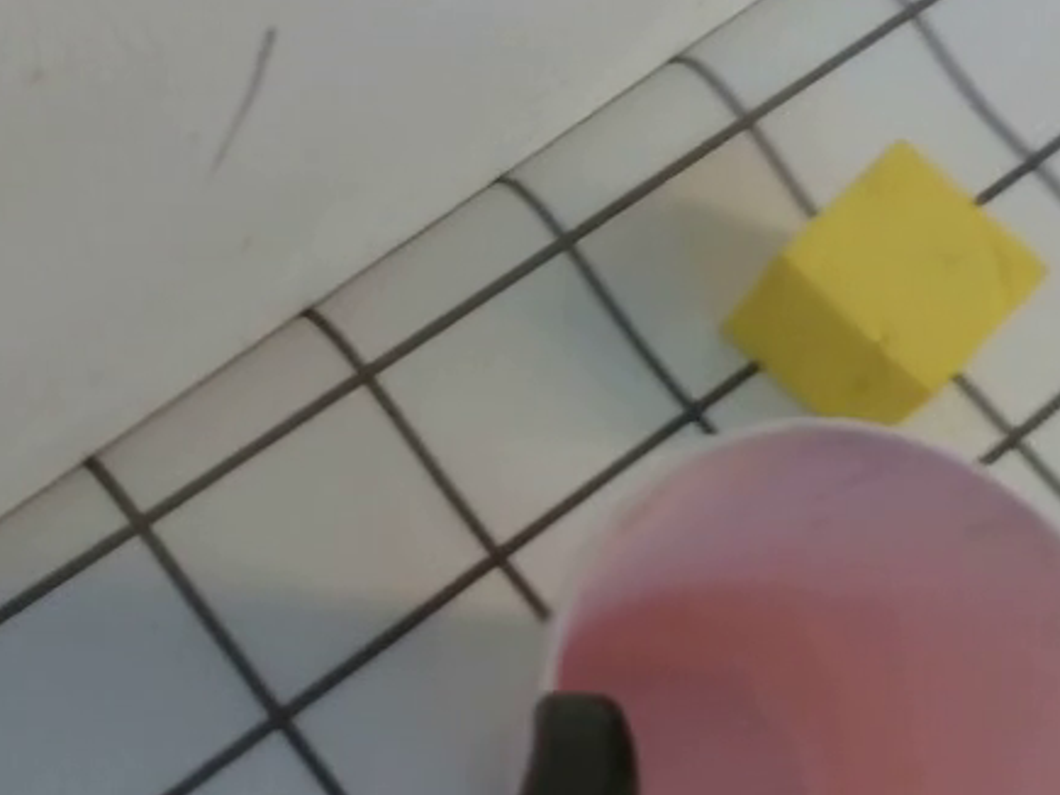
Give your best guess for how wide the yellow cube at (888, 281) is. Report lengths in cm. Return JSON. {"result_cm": 4.6}
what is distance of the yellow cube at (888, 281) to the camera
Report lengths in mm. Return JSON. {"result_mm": 254}
